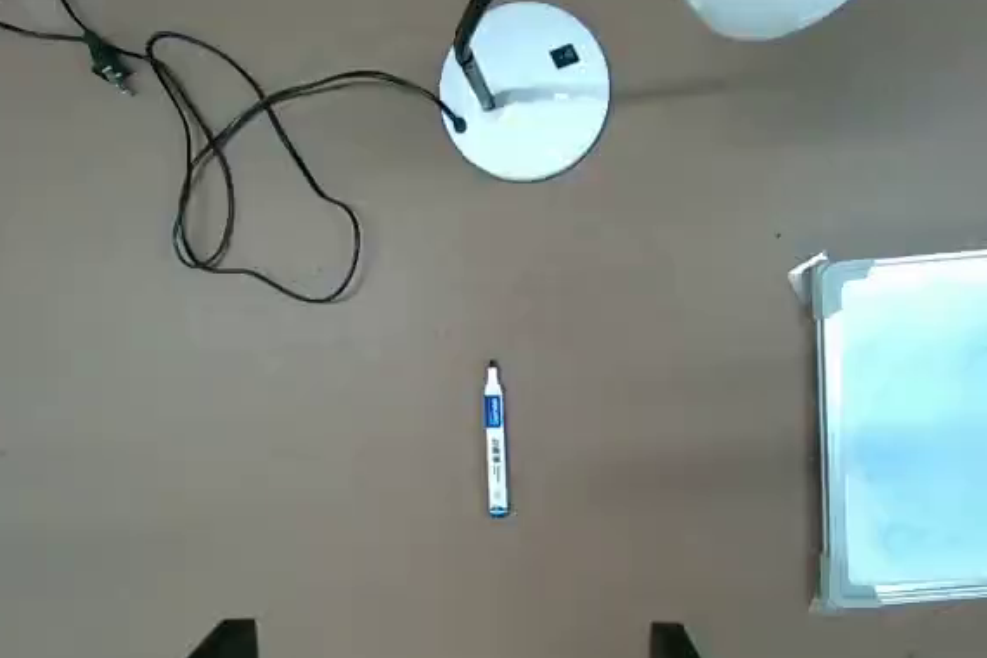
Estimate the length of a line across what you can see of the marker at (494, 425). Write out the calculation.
True size ~ 13.4 cm
Edges: (491, 362), (499, 516)
Apparent size = sqrt((499 - 491)**2 + (516 - 362)**2) = 154 px
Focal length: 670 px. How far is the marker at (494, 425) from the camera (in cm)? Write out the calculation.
Depth = focal length * true size / apparent size = 670 * 13.4 / 154 = 58.3 cm
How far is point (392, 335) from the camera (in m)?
0.59
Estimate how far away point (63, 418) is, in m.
0.61
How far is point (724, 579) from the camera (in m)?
0.59
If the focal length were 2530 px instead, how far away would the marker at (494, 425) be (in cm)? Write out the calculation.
Depth = focal length * true size / apparent size = 2530 * 13.4 / 154 = 220.1 cm
